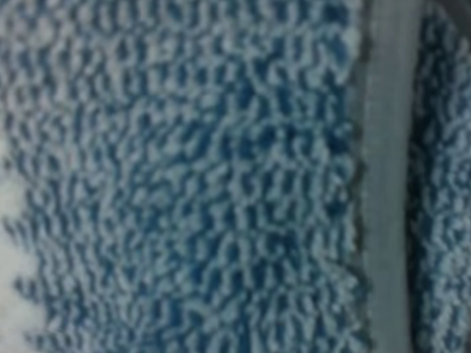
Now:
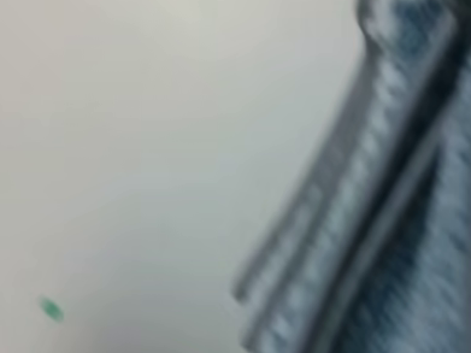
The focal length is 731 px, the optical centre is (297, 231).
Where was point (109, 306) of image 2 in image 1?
out of view
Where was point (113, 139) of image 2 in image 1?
out of view
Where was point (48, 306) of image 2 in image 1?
out of view
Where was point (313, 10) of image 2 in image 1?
out of view
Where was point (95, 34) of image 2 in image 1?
out of view
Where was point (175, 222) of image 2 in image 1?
out of view
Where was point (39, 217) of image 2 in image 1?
out of view
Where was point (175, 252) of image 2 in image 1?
out of view
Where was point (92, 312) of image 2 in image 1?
out of view
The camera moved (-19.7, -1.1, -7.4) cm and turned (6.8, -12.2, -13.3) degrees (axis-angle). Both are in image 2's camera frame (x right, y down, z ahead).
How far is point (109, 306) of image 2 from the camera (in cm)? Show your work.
Same point in image 1: out of view, so can't triangulate
Depth by eye ≈ 24.3 cm
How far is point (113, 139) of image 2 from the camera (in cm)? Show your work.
Same point in image 1: out of view, so can't triangulate
Depth by eye ≈ 23.6 cm
